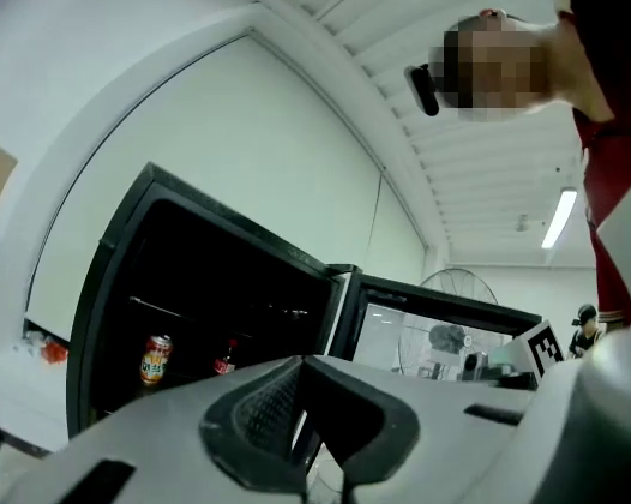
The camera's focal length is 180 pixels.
Depth estimate for the drink can near (155, 360), please.
1: 27.0 centimeters
2: 15.6 centimeters
1

Find the distance between the red bottle near (226, 360) and the camera.
1: 53.2 centimeters
2: 37.9 centimeters
2

Can you tell how far the point at (229, 343) is from the camera?
1: 40.4 centimeters
2: 22.5 centimeters
1

How far off is the point at (288, 185) from whoever took this picture?
1: 108.3 centimeters
2: 22.4 centimeters
3: 49.2 centimeters
1

Report the depth value at the point at (331, 112).
1: 68.0 centimeters
2: 31.4 centimeters
3: 318.4 centimeters
4: 147.1 centimeters
4

